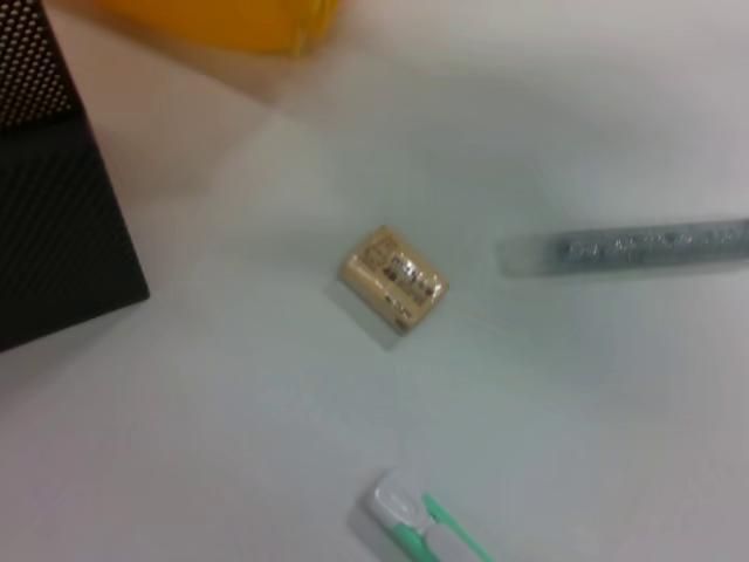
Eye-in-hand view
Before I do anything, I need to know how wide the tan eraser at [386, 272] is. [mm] 31 millimeters
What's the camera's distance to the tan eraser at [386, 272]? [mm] 239 millimeters
